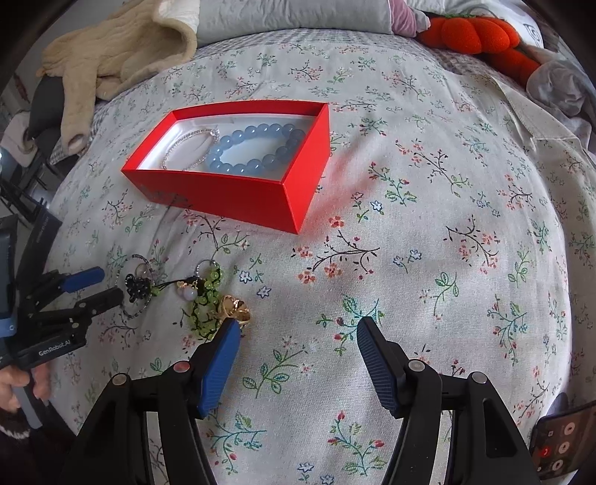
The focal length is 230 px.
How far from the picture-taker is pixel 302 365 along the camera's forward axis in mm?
131

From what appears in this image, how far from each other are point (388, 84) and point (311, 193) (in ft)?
0.874

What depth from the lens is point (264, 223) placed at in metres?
0.166

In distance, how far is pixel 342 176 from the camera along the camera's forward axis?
18.4cm

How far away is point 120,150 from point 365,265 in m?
0.427

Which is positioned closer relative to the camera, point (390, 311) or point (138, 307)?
point (390, 311)

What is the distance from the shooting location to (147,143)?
17.4cm

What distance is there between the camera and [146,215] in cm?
20.5

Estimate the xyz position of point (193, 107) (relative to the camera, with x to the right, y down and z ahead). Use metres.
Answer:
(-0.108, -0.158, 0.176)

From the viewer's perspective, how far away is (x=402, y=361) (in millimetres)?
77

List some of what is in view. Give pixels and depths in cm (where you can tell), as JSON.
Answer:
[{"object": "red box", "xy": [238, 194], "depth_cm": 13.9}, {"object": "gold rings", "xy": [237, 308]}]

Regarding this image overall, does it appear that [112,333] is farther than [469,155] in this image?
No

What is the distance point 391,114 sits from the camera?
0.684 feet

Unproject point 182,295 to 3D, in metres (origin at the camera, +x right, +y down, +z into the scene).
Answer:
(-0.089, 0.025, 0.159)

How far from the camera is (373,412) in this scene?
11.4cm

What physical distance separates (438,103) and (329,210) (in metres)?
0.280

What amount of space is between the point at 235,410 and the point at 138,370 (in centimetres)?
9.0

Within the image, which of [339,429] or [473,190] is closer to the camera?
[339,429]
